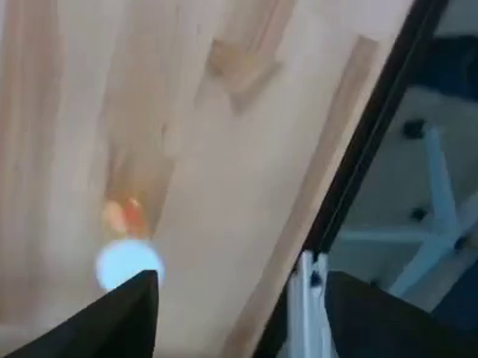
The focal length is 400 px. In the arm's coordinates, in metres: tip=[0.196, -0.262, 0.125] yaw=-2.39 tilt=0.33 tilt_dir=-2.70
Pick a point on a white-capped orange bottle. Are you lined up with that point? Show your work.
White-capped orange bottle: at (128, 259)
Spot straight below the gripper: (160, 165)
Gap right in the picture ~ -0.026 m
Gap up in the picture ~ -0.019 m
Picture right, in the arm's axes = (cos(yaw), sin(yaw)) = (cos(-2.39), sin(-2.39)) = (-0.731, -0.683)
Picture up, in the arm's axes = (-sin(yaw), cos(yaw)) = (0.683, -0.731)
Move = gap right * picture right + gap up * picture up = -0.026 * (-0.731, -0.683) + (-0.019) * (0.683, -0.731) = (0.006, 0.032) m
New position = tip + move = (0.196, -0.262) + (0.006, 0.032) = (0.202, -0.230) m
Distance to move = sqrt(0.006**2 + 0.032**2) = 0.033 m
Lined up (within 0.02 m)? 0.033 >= 0.02, so no
